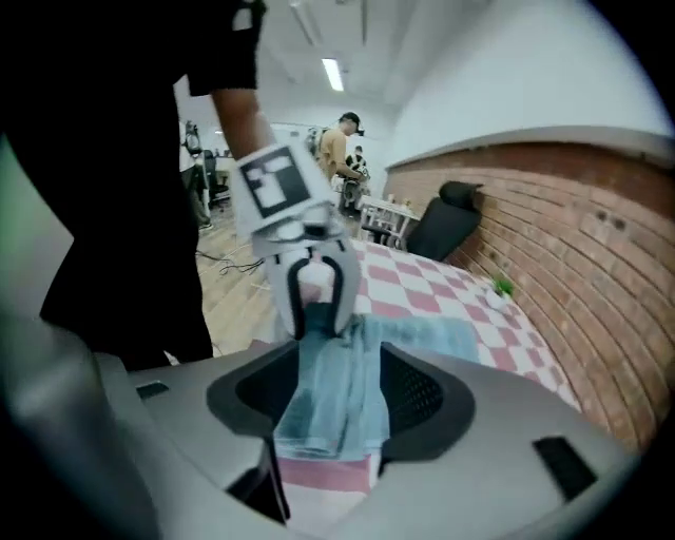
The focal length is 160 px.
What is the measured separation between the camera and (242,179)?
112 mm

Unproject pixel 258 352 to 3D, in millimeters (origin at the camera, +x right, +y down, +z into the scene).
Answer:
(-40, 43, 70)

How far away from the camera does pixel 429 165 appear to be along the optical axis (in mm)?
1455

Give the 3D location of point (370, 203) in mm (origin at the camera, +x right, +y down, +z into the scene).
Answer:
(321, -643, 1528)

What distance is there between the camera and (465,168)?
0.87 metres

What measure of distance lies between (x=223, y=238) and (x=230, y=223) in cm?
55.5

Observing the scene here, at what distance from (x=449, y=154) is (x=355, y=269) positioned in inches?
65.57

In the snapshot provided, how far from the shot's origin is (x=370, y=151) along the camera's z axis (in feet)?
10.90

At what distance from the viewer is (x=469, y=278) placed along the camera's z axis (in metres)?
0.50

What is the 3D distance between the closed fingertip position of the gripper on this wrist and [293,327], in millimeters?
62

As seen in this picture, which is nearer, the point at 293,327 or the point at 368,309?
the point at 293,327

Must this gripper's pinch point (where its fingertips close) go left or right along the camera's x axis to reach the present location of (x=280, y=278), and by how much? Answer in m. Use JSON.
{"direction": "left", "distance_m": 0.053}

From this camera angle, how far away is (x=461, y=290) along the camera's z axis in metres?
0.41

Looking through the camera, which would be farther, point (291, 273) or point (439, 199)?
point (439, 199)

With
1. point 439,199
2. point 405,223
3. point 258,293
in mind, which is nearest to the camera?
point 439,199

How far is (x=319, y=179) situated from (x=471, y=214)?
94.5 cm

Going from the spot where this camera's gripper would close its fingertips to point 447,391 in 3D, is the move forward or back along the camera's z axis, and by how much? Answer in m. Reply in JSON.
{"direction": "back", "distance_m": 0.070}

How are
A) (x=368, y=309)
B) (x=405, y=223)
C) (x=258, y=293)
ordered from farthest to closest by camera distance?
(x=405, y=223) → (x=258, y=293) → (x=368, y=309)

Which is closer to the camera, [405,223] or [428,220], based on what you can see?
[428,220]

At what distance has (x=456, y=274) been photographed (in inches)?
19.63

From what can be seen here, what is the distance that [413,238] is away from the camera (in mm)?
1075

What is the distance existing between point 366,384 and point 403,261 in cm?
40.2

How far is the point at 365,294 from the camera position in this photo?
1.002 feet

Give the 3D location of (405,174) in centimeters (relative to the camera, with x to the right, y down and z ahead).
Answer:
(107.0, -148.4, 224.8)

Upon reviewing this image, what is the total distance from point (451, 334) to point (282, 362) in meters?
0.26

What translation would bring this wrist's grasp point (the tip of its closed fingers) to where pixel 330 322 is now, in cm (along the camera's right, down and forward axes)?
(-0.2, 0.6, 5.7)

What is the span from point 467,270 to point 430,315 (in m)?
0.73
